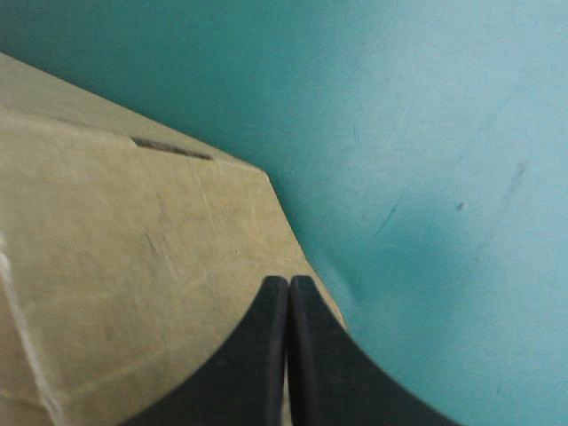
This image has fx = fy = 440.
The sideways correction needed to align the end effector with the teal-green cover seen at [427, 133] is three inches to the right.
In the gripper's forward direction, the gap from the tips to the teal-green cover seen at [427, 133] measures six inches.
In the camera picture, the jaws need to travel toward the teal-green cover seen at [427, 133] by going up.
